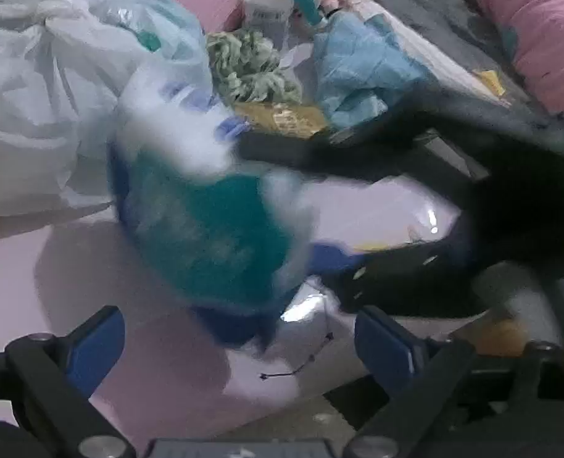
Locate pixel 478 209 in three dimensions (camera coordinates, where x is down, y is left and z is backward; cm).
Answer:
(-0.7, -7.9, -17.2)

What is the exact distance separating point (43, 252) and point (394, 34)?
0.39 m

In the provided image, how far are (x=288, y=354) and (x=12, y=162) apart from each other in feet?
0.61

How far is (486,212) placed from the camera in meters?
0.17

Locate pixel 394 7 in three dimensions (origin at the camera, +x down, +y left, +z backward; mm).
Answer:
(-272, -146, -517)

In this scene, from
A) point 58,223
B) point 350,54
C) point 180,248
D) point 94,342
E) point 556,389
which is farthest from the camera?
point 350,54

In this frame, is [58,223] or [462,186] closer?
[462,186]

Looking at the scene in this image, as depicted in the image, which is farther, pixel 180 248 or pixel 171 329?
pixel 171 329

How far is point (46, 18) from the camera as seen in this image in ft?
0.74

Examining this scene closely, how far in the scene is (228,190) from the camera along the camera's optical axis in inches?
6.34

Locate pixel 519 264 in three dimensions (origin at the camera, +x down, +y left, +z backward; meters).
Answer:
(0.016, -0.102, -0.178)

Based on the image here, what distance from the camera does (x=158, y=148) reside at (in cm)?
17.0

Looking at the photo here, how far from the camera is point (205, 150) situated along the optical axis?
16.6cm

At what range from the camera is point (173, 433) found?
0.21m

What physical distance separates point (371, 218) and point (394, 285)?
0.12 m

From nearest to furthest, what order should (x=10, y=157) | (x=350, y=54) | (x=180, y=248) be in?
(x=180, y=248)
(x=10, y=157)
(x=350, y=54)

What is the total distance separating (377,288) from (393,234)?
11.9 centimetres

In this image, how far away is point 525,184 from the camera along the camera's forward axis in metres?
0.16

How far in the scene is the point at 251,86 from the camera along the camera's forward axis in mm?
358

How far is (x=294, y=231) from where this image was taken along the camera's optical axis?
0.17m

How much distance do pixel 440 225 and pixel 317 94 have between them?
14.9cm

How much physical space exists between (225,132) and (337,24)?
0.30 m

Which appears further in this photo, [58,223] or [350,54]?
[350,54]
